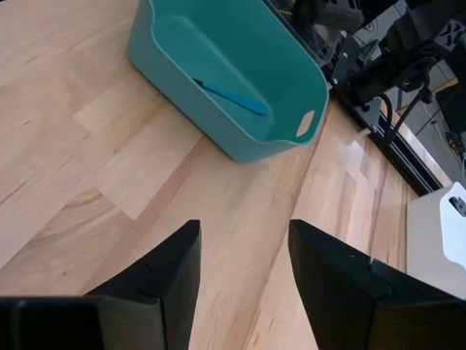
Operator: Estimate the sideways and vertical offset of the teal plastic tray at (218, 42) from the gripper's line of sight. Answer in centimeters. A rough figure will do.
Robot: Approximately 1 centimetre left and 7 centimetres up.
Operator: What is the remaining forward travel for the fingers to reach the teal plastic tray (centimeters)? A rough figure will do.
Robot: 32 centimetres.
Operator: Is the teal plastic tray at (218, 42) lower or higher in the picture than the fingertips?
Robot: In the picture, the teal plastic tray at (218, 42) appears higher than the fingertips.
